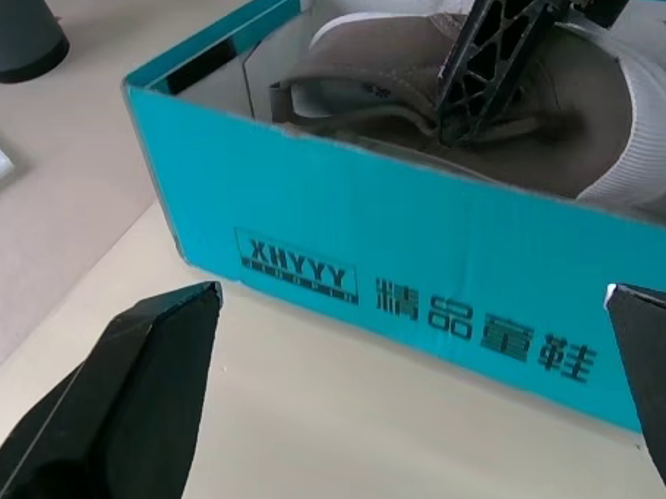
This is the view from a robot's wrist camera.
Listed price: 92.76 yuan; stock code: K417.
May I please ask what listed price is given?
92.76 yuan
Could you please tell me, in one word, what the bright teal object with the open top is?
Box
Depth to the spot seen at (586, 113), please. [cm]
Roughly 22.3 cm
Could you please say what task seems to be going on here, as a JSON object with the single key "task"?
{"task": "handling footwear in an open shoebox, either packing or unpacking it"}
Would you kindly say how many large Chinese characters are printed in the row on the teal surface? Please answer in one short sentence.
There are four large Chinese characters.
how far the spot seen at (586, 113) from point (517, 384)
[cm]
Roughly 11.1 cm
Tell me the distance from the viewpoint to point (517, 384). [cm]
Roughly 22.5 cm
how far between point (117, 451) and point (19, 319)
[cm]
Roughly 26.8 cm
